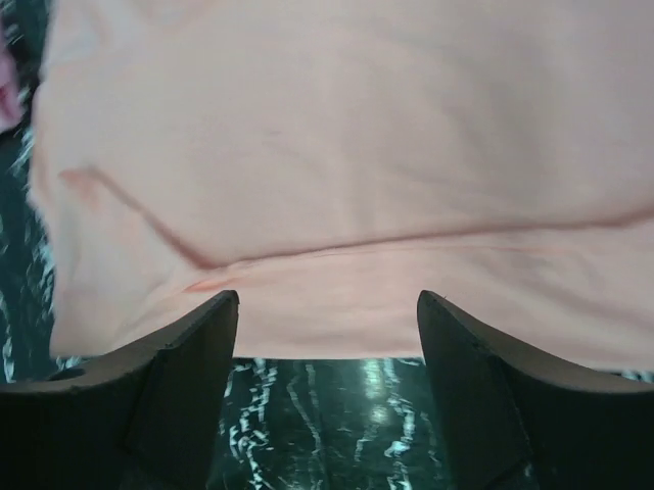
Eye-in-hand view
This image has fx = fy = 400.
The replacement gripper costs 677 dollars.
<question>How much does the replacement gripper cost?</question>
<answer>The replacement gripper costs 677 dollars.</answer>
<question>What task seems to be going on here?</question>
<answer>Folding or straightening cloth</answer>
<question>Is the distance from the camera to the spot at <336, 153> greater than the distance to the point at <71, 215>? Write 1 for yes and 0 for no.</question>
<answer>0</answer>
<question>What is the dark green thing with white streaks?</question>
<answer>A marble-look surface</answer>
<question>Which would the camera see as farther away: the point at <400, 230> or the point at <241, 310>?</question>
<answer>The point at <241, 310></answer>
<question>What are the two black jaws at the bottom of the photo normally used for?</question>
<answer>They are used for gripping and picking things up.</answer>
